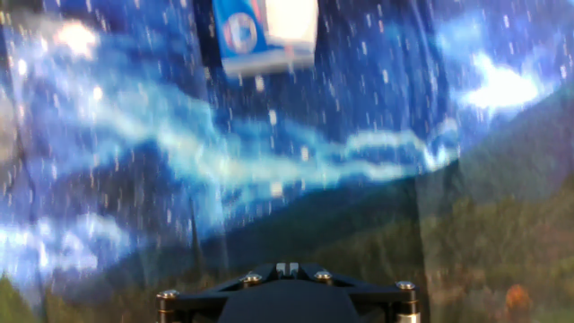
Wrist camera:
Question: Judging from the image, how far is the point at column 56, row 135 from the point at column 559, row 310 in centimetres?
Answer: Around 58.9 cm.

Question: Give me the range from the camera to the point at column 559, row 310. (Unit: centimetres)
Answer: 45.4 cm, roughly.

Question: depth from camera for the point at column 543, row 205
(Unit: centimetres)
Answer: Around 45.1 cm.

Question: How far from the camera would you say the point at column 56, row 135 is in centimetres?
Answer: The point at column 56, row 135 sits about 44.0 cm away.

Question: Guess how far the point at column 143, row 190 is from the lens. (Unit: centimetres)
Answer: 44.2 cm, roughly.

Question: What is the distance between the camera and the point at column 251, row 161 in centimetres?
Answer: 44.4 cm.

